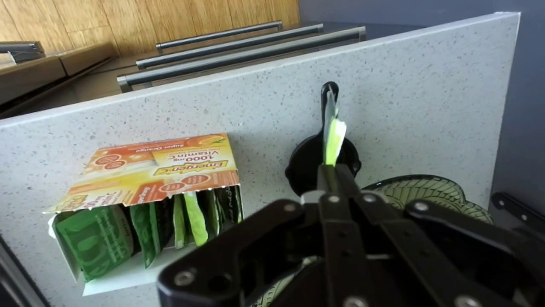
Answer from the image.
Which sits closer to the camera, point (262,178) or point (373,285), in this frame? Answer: point (373,285)
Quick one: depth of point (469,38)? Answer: 15.3 inches
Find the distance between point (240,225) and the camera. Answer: 4.3 inches
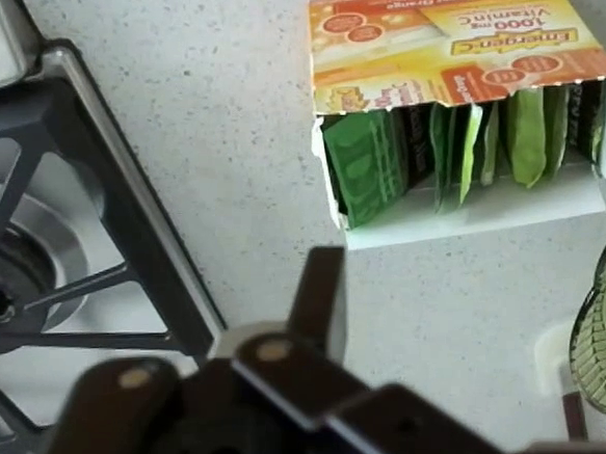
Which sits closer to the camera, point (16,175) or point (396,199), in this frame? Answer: point (396,199)
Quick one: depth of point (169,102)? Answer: 18.3 inches
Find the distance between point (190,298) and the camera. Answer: 21.2 inches
